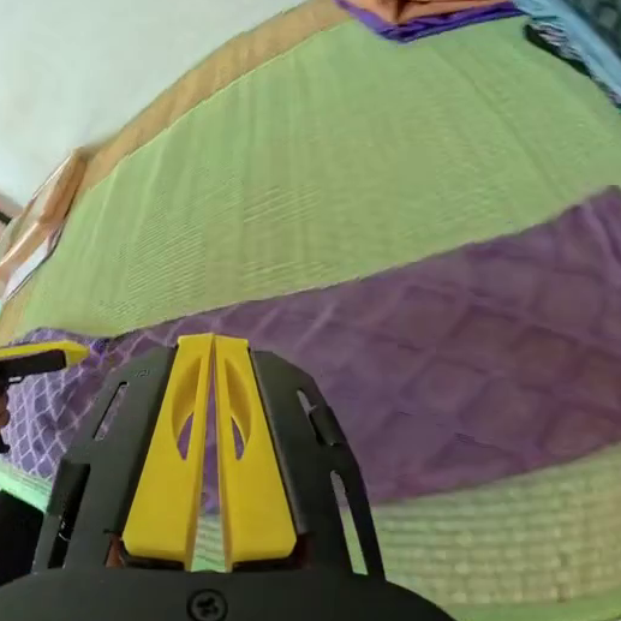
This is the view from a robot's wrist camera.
From this vantage point, how far off is pixel (412,550)?
approx. 0.192 m
Which of pixel (316,232) and pixel (100,322) is the camera farther from?
pixel (100,322)
For pixel (12,175) and pixel (166,282), whose distance to the camera is larger?
pixel (12,175)
Is pixel (280,139) nearer to the camera than pixel (488,163), or the other way round?
pixel (488,163)
